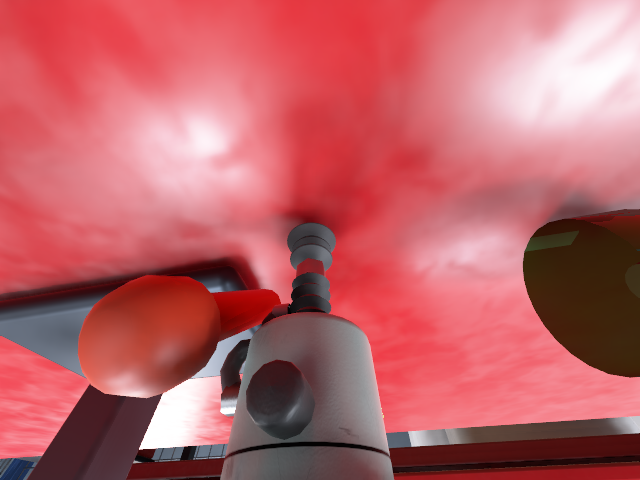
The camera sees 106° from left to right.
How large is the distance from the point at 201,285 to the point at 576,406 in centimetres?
50.2

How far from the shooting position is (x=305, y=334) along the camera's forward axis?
65mm

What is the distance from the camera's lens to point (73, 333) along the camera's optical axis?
0.163 metres

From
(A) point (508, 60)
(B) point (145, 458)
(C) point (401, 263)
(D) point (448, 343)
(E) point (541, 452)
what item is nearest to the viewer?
(A) point (508, 60)

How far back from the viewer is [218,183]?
11.4 centimetres

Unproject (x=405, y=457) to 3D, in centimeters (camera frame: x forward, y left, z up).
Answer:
(108.6, -38.2, -97.1)

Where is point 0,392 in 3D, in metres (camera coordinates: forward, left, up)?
(0.272, 0.357, -0.170)

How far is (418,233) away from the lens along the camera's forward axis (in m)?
0.135

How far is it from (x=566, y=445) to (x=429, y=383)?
1.367 metres

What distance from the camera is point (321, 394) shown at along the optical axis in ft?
0.177

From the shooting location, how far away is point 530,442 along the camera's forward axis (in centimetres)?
104.3

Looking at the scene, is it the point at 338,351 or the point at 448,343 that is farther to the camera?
the point at 448,343

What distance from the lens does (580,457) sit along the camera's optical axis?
984mm

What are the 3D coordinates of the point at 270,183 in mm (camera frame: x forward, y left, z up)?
(115, 23, 27)

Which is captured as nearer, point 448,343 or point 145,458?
point 448,343

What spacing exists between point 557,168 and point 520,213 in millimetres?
25

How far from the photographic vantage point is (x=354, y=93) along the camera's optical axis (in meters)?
0.092

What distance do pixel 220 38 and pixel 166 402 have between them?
37.6 centimetres

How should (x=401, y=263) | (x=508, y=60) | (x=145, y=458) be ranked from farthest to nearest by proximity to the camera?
(x=145, y=458), (x=401, y=263), (x=508, y=60)

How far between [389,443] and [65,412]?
3.657 m

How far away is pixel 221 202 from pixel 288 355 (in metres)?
0.087

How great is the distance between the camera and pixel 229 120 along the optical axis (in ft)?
0.319

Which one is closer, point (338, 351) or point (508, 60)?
point (338, 351)
